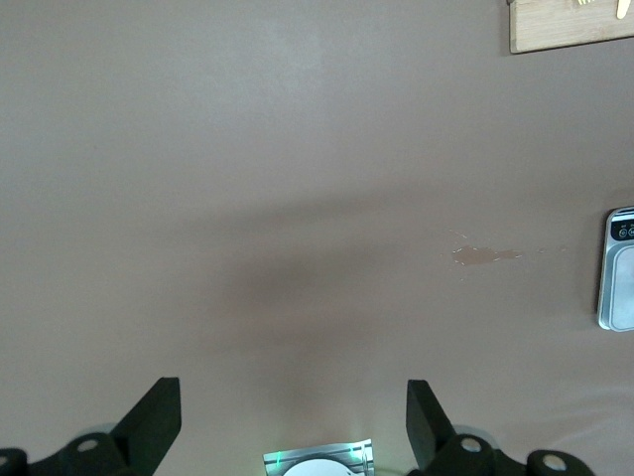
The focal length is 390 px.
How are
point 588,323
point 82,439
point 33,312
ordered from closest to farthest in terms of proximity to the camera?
point 82,439 < point 33,312 < point 588,323

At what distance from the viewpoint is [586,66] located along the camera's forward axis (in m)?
0.52

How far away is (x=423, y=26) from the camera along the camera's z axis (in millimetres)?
493

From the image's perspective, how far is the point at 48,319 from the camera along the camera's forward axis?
1.908ft

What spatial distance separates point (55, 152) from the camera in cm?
51.5

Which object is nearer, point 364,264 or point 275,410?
point 364,264

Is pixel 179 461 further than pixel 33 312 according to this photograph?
Yes

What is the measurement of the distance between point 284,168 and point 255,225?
9.1 centimetres

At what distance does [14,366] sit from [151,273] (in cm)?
27.6

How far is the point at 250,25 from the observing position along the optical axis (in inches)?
19.03

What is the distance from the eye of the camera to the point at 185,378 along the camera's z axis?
2.046 ft

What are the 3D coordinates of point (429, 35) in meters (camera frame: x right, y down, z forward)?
(0.145, -0.262, 0.497)

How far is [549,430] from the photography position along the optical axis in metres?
0.70

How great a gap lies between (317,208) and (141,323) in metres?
0.33

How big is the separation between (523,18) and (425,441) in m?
0.56

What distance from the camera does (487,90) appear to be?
52.1cm

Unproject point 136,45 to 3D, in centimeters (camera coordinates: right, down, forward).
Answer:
(-22.7, -24.2, 48.3)

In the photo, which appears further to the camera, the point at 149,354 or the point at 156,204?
the point at 149,354

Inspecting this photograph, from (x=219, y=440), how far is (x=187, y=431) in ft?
0.19

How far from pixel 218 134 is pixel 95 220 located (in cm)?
21.5

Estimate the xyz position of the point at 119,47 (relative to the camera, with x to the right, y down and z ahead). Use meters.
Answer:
(-0.247, -0.239, 0.482)

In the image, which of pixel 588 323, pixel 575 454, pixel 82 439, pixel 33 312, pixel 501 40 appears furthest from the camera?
pixel 575 454

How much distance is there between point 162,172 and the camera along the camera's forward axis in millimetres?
529
